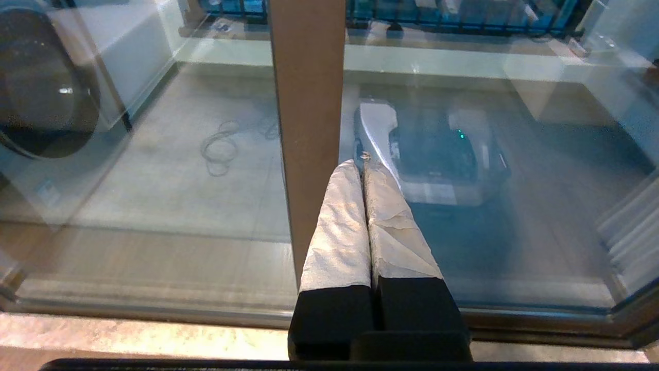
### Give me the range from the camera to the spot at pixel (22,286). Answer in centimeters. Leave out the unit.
56.0

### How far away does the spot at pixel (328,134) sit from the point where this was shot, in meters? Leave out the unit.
0.235

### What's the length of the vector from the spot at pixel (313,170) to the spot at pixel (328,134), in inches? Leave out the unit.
1.5

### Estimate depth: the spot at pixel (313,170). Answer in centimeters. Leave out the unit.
26.2

